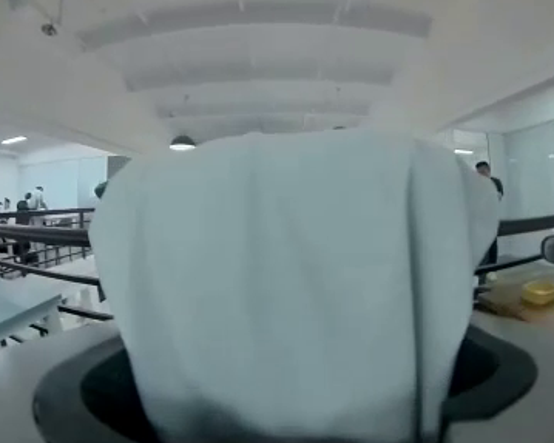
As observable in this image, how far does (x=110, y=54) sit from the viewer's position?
9.029ft

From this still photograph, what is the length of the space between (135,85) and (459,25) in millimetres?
5400

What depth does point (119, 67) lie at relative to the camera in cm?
310.3

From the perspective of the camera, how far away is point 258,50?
310.4 centimetres

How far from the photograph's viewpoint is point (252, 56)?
3249mm

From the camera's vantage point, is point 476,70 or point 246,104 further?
point 246,104

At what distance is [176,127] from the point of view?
523.3 cm

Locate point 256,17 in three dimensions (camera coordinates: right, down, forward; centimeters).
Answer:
(-33.2, -272.0, 245.1)

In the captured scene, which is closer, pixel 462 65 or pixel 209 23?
pixel 462 65

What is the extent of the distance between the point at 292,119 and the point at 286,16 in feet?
9.143

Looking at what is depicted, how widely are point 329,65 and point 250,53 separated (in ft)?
4.496

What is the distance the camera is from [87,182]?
163.66 inches

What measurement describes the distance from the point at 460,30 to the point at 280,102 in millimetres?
3550

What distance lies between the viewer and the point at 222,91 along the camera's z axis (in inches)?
162.66

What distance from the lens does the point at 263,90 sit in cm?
416.0

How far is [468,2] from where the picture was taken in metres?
1.484

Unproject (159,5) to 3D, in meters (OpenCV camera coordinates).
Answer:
(-1.573, -2.665, 2.077)

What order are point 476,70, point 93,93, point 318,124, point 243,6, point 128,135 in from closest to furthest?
point 476,70
point 243,6
point 93,93
point 128,135
point 318,124

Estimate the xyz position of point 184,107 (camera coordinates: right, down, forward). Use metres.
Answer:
(-2.053, -2.425, 4.542)

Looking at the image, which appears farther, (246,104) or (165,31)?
(246,104)

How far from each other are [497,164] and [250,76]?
465.0 cm

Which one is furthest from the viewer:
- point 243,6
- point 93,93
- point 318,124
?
point 318,124

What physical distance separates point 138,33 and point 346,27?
3004 millimetres
